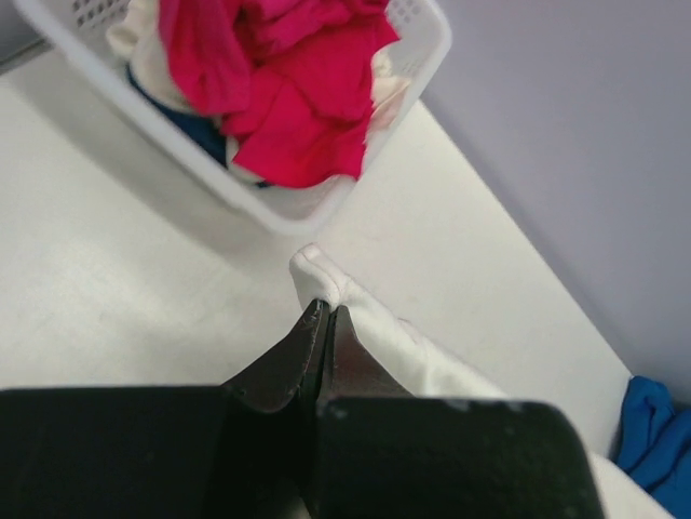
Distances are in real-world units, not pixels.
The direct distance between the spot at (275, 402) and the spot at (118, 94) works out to 0.29 meters.
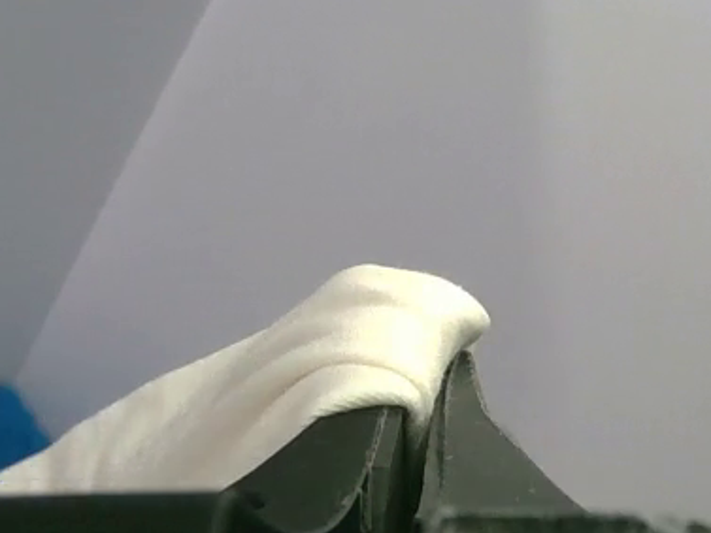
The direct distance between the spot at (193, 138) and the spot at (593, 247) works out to 0.45 meters.
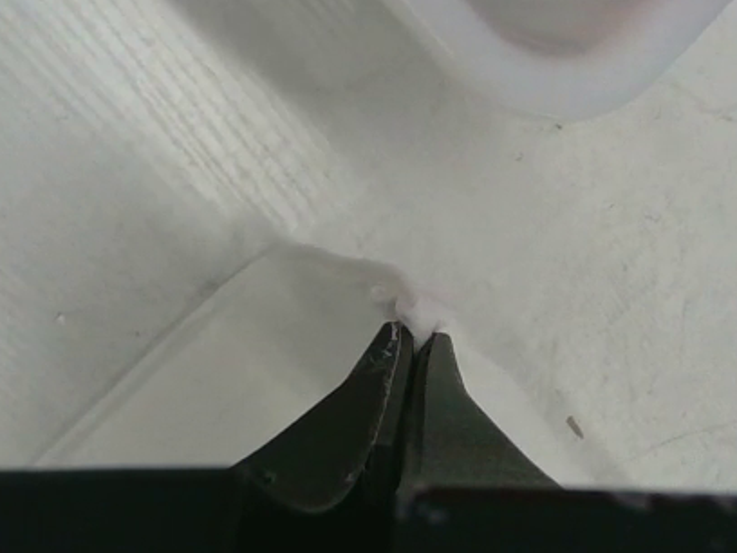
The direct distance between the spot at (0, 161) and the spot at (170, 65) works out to 0.05 meters.
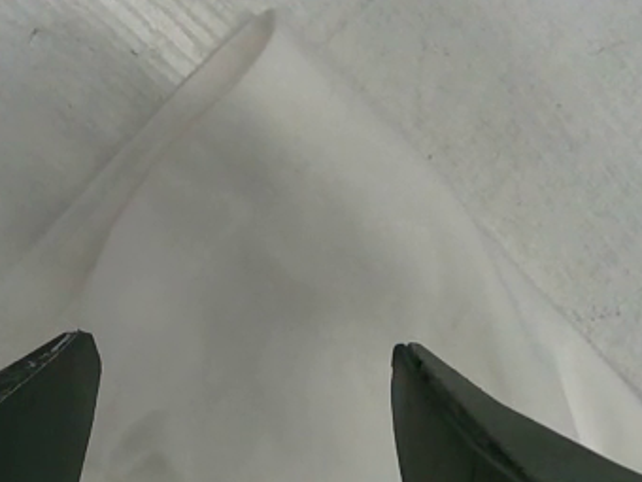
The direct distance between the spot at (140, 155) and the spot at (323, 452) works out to 0.10 meters.
